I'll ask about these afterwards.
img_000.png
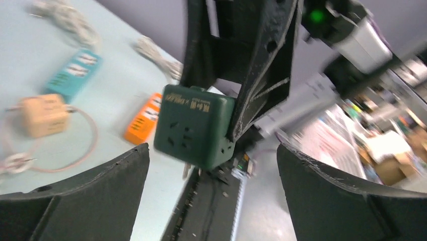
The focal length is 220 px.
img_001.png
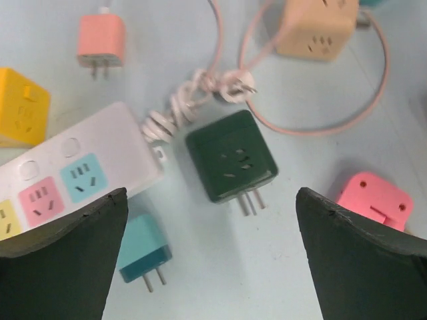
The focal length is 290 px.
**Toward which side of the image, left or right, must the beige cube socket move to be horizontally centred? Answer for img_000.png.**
right

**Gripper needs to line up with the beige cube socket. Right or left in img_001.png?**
right

